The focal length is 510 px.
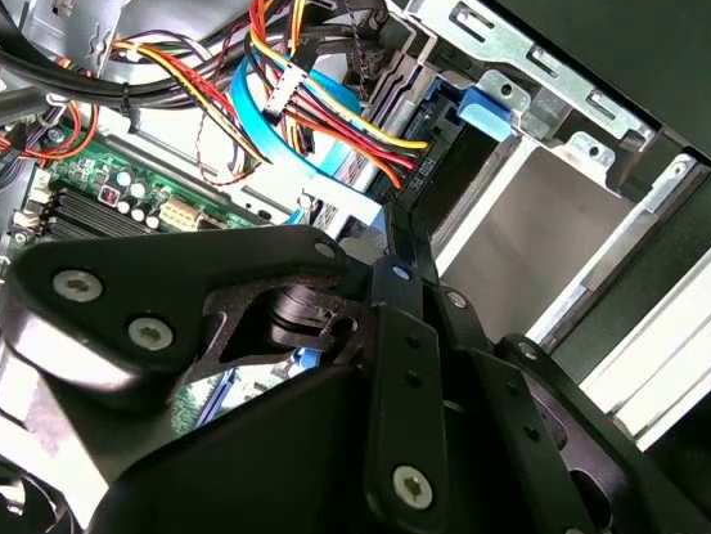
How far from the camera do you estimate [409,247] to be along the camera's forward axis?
0.453 feet

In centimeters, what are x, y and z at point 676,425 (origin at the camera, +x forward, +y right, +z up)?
(42.0, 27.2, -13.4)

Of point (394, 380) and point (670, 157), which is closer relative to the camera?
point (394, 380)

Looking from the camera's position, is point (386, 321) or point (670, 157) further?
point (670, 157)

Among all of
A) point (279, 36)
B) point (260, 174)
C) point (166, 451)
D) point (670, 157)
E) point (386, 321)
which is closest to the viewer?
point (166, 451)

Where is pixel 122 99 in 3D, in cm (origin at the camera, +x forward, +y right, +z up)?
(24.6, -11.2, 8.0)

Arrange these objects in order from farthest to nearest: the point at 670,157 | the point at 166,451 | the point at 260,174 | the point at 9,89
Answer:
1. the point at 260,174
2. the point at 9,89
3. the point at 670,157
4. the point at 166,451

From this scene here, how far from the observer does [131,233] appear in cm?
31.2

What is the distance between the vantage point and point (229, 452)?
6.7cm

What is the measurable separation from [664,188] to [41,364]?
0.168 meters

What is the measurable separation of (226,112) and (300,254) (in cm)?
14.8

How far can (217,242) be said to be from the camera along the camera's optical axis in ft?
0.316

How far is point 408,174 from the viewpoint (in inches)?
6.27

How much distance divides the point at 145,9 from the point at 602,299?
269 millimetres

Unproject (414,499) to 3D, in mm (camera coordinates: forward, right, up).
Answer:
(63, 7, -29)

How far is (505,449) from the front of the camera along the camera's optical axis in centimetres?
7.8

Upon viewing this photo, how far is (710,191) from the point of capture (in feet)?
0.495

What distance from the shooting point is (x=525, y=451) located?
0.078m

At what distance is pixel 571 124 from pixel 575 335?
7.0 centimetres

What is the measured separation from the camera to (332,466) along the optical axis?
0.072m

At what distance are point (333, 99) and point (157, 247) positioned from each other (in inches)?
3.19

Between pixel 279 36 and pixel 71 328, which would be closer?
pixel 71 328

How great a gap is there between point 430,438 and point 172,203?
0.265 metres
